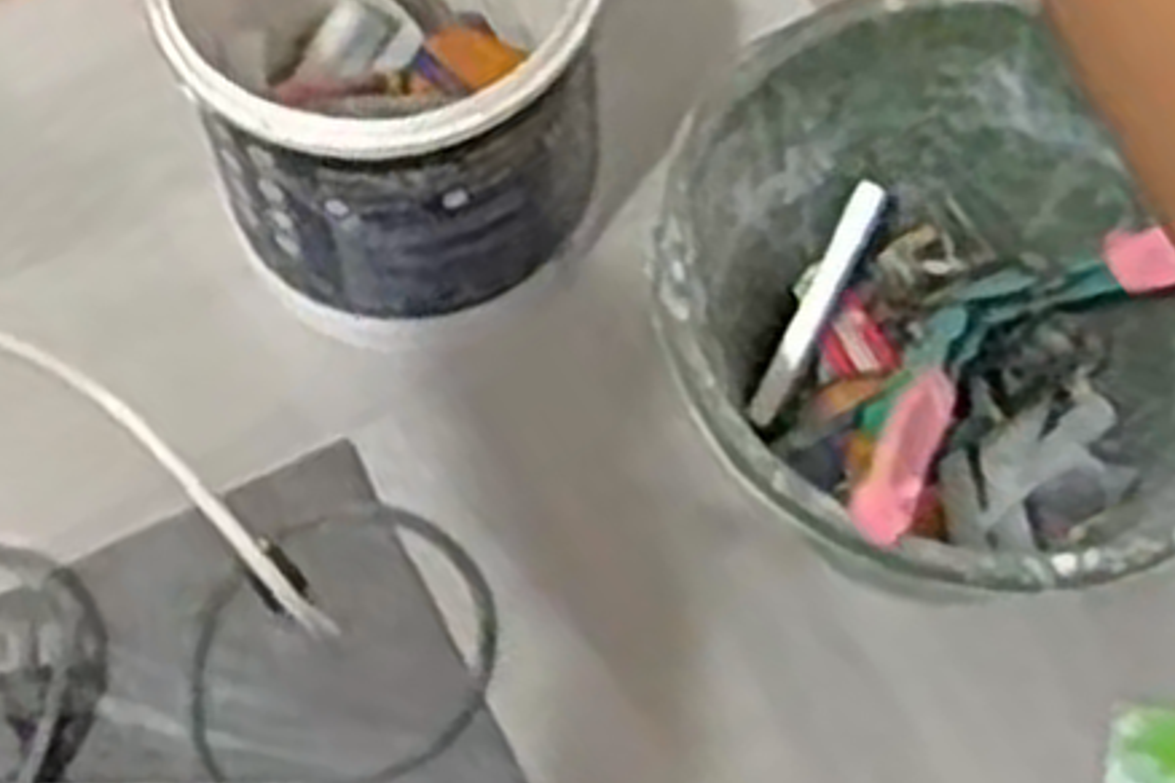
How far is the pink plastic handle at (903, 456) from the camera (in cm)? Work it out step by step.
Edge pixels: (943, 367), (868, 540)
Physical size ≈ 6.9 cm
Size in the image = √((943 - 868)² + (540 - 367)²) = 189 px
Focal length ≈ 2040 px
Depth = focal length × physical size / size in the image = 2040 × 6.9 / 189 = 74.5 cm
